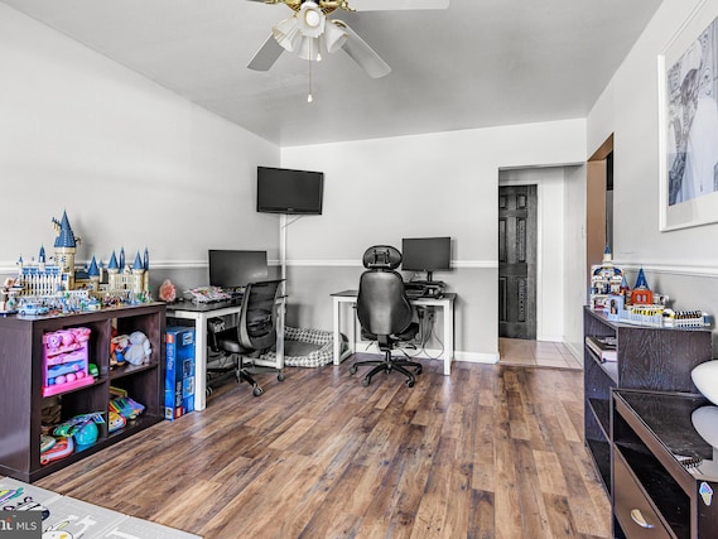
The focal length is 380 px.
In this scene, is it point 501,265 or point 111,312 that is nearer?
point 111,312

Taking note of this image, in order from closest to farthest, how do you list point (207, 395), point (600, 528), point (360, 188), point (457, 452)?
point (600, 528) < point (457, 452) < point (207, 395) < point (360, 188)

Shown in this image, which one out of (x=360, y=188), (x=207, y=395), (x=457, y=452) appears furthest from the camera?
(x=360, y=188)

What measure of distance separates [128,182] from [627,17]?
3.41m

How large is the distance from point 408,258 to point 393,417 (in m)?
1.87

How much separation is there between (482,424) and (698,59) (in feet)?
7.19

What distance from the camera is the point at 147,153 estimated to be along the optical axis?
2978 millimetres

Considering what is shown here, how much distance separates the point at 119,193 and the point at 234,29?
142cm

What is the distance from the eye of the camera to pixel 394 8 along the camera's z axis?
167cm

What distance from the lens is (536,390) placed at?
124 inches

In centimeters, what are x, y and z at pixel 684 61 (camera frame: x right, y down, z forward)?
(148, -95, 172)

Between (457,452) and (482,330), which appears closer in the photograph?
(457,452)

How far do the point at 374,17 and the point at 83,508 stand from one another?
2.82 metres

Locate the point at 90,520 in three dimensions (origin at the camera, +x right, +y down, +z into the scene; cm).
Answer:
(-110, 103, 154)

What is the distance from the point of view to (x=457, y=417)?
2612 mm

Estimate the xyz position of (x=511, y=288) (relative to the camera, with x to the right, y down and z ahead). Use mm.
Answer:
(2101, 263, 5203)

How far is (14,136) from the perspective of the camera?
83.9 inches

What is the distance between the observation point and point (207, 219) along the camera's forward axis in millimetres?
3642

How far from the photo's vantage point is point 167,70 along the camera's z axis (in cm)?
282

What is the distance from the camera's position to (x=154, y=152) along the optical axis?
9.99 feet

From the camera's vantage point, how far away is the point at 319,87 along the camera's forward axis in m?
3.10

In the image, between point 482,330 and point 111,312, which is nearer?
point 111,312

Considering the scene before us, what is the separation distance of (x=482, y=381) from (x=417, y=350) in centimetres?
98
